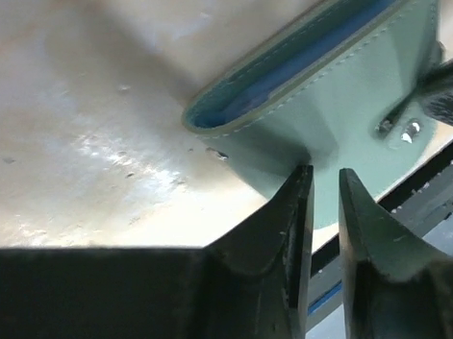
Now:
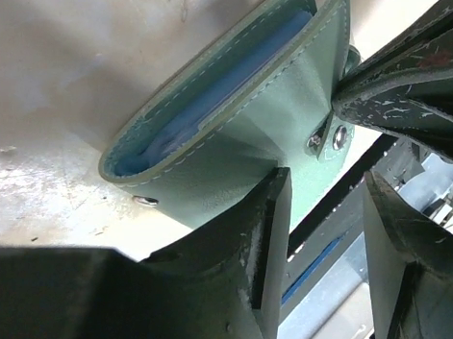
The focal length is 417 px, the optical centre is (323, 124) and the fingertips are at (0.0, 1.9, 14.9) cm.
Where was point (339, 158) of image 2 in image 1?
[409, 150]
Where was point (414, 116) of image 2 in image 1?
out of view
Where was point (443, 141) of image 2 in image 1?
out of view
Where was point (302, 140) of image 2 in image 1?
[367, 123]
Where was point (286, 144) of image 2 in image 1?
[350, 124]
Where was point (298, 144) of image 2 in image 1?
[363, 126]
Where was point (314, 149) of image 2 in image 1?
[381, 135]
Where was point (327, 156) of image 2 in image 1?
[392, 144]
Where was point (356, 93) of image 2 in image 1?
[446, 87]
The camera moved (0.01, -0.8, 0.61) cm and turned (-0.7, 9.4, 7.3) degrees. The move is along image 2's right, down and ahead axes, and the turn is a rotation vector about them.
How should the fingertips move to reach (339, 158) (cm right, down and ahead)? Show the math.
Match in image 1: (409, 150)
Lens distortion: small
Without the rotation = (409, 150) rotated by (0.7, -9.4, -7.3) degrees = (342, 138)
Shift in y = 138 - 158 = -20 px
Pixels from centre = 138 - 124 = 14 px
Depth = (focal length · move down - pixels from centre · move ahead) / shift = (417 · (-0.8) - 14 · 0.61) / (-20) = (-333.6 - 8.54) / (-20) = -342.14 / (-20) = 17.1 cm
Right of the camera = (x - centre x) · depth / focal length = (339 - 323) · 17.1 / 417 = 0.7 cm
Down from the camera = (y - centre y) · depth / focal length = (158 - 124) · 17.1 / 417 = 1.4 cm
Offset = (right, down, depth) - fingertips = (0.7, 1.4, 17.1) - (0.0, 1.9, 14.9) = (0.7, -0.5, 2.2) cm
Between the fingers? no
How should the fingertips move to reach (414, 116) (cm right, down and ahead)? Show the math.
Match in image 1: out of view, so can't triangulate
Depth by eye ≈ 13.3 cm
Right of the camera = (x - centre x) · depth / focal length = (414 - 323) · 13.3 / 417 = 2.9 cm
Down from the camera = (y - centre y) · depth / focal length = (116 - 124) · 13.3 / 417 = -0.3 cm
Offset = (right, down, depth) - fingertips = (2.9, -0.3, 13.3) - (0.0, 1.9, 14.9) = (2.9, -2.2, -1.6) cm
Between the fingers? no
